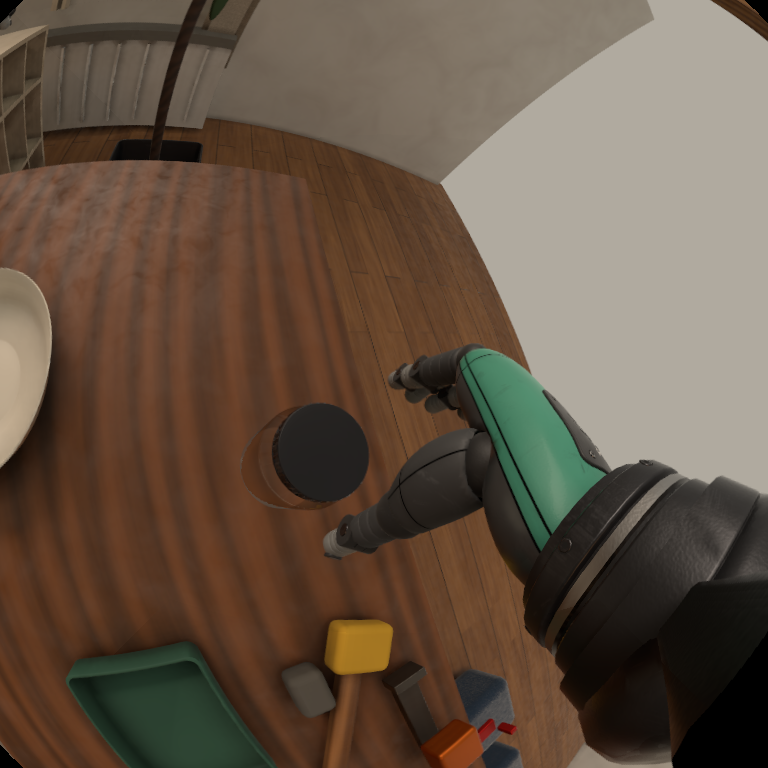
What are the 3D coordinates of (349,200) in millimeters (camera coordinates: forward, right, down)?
(1851, -228, -1212)

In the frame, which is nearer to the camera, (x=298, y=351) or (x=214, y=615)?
(x=214, y=615)

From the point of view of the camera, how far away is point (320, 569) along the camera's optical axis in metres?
0.31

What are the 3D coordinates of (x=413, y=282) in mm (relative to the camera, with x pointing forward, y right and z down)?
(1908, 184, -633)

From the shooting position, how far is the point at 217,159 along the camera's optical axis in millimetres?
1336

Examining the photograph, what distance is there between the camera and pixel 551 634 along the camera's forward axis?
4.8 cm

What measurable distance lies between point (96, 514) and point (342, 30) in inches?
96.38

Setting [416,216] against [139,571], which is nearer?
[139,571]

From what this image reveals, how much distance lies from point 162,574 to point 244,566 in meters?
0.09

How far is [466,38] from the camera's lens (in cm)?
119.5

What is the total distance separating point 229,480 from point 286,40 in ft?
7.65

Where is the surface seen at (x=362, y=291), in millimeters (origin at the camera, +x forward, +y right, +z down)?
(1620, -113, -486)

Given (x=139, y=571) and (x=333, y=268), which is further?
(x=333, y=268)

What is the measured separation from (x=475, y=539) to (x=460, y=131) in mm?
3121

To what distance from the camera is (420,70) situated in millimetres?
1468

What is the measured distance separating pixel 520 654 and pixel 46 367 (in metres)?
2.46

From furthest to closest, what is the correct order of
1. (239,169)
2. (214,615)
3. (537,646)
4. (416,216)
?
(416,216), (537,646), (239,169), (214,615)

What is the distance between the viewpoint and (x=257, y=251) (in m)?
0.41

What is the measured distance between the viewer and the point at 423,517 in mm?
104

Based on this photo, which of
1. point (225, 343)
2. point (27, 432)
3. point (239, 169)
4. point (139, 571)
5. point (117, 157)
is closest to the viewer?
point (27, 432)

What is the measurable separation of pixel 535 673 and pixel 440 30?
4470 mm

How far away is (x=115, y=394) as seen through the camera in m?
0.24

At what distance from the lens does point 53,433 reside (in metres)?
0.19
